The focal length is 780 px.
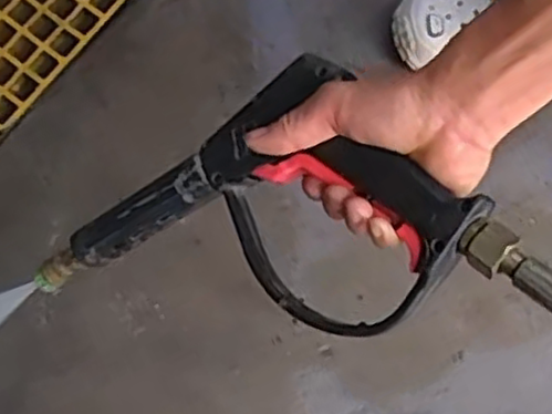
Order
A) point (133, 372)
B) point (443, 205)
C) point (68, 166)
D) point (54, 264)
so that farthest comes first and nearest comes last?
point (68, 166) → point (133, 372) → point (54, 264) → point (443, 205)

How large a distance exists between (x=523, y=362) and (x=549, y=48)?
534 millimetres

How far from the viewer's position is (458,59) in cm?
43.5

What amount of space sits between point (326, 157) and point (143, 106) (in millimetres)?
500

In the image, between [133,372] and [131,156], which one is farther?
[131,156]

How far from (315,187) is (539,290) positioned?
0.482ft

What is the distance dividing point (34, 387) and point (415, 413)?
1.337 feet

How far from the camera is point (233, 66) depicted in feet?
3.089

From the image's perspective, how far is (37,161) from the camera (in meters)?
0.923

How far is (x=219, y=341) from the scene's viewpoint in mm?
849

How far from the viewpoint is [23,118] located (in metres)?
0.933

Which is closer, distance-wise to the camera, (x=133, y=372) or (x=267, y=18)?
(x=133, y=372)

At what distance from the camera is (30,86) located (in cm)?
95.5

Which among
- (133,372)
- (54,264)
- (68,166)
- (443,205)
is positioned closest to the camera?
(443,205)

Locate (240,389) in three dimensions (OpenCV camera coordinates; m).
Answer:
(-0.039, 0.198, 0.847)

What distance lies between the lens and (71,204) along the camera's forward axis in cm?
92.3

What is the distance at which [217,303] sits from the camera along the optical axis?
84.6cm

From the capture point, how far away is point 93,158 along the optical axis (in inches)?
36.41

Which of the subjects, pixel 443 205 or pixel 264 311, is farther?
pixel 264 311

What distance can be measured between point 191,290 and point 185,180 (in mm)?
332

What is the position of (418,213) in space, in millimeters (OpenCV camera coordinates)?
(82, 3, 444)

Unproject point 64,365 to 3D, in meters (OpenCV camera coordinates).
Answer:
(-0.224, 0.168, 0.825)

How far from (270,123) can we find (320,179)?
4.6 centimetres
